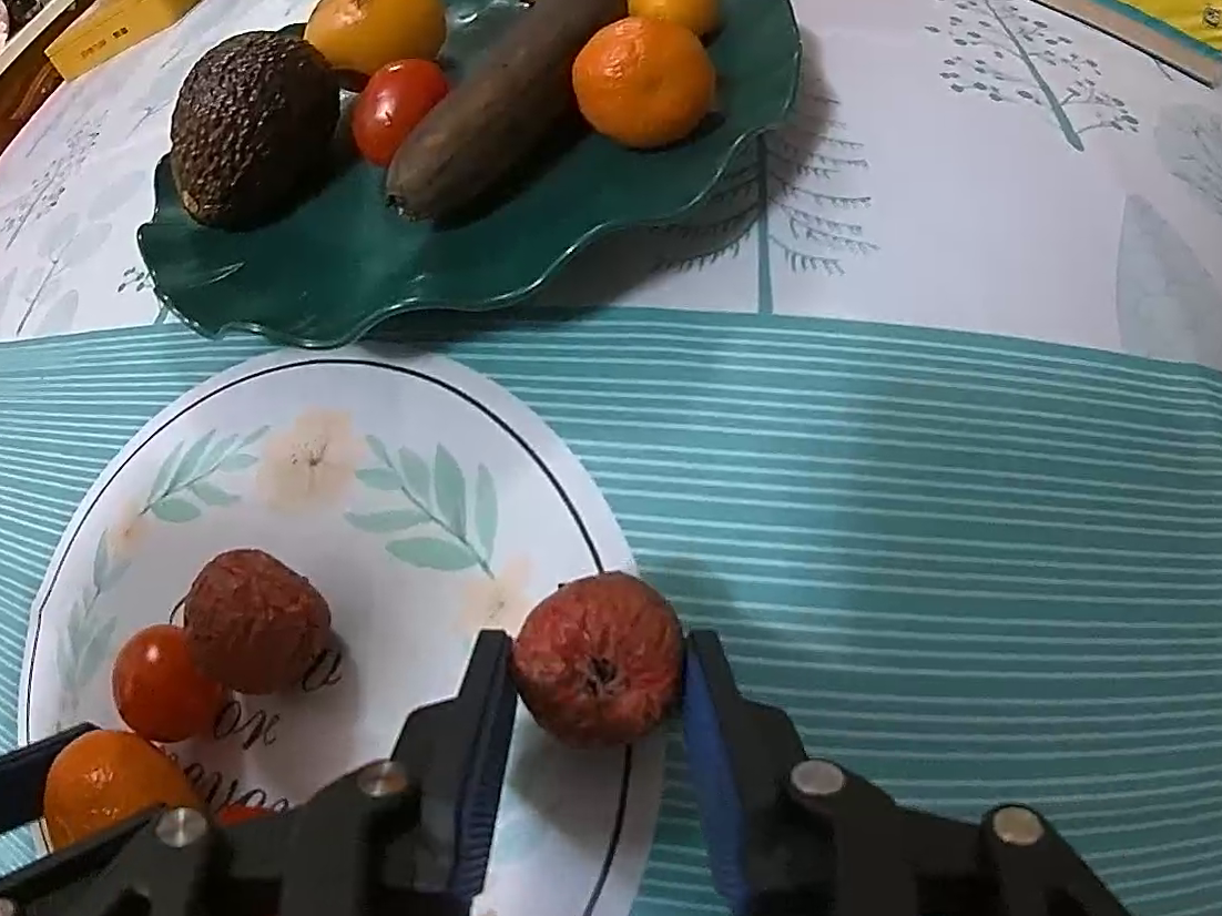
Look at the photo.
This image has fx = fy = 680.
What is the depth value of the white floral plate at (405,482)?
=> The depth is 16 cm.
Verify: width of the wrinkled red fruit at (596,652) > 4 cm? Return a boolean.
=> False
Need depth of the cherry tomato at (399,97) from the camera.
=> The cherry tomato at (399,97) sits about 18 cm away.
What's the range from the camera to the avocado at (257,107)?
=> It's 17 cm away.
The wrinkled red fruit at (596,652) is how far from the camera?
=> 11 cm, roughly.
